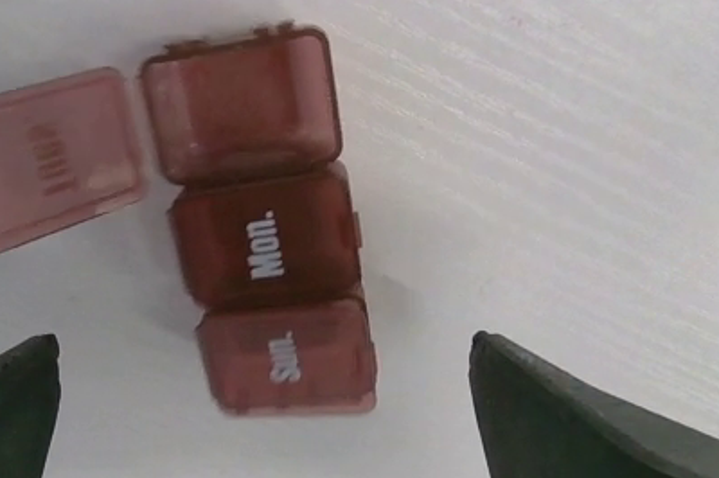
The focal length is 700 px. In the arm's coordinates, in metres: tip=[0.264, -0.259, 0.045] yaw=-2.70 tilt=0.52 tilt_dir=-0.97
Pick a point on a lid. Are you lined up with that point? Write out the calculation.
Lid: pixel (241, 110)
Going straight down, the gripper lands at: (269, 332)
Gap right in the picture ≈ -0.004 m
Gap up in the picture ≈ 0.050 m
Picture right, in the arm's axes = (cos(yaw), sin(yaw)) = (cos(-2.70), sin(-2.70)) = (-0.904, -0.427)
Picture up, in the arm's axes = (-sin(yaw), cos(yaw)) = (0.427, -0.904)
Move = gap right × picture right + gap up × picture up = -0.004 × (-0.904, -0.427) + 0.050 × (0.427, -0.904) = (0.025, -0.043) m
Goal = tip + move = (0.264, -0.259) + (0.025, -0.043) = (0.289, -0.302) m
Distance to move = √(0.025² + (-0.043)²) = 0.050 m
Lined up (within 0.02 m)? 0.050 ≥ 0.02, so no
